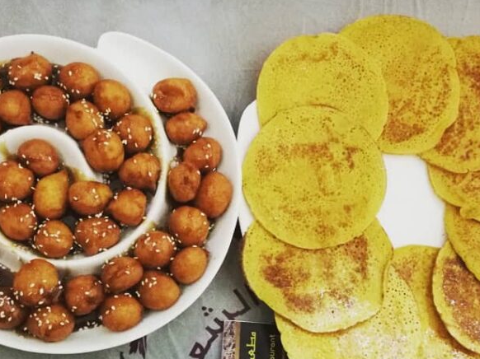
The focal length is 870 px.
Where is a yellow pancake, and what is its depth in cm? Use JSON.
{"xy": [317, 278], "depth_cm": 70.8}
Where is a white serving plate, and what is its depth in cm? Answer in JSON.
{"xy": [108, 65], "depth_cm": 71.3}
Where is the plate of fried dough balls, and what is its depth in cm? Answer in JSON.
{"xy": [63, 191], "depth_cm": 70.4}
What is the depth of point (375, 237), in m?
0.719
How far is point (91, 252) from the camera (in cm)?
70.0
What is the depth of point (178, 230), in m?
0.701
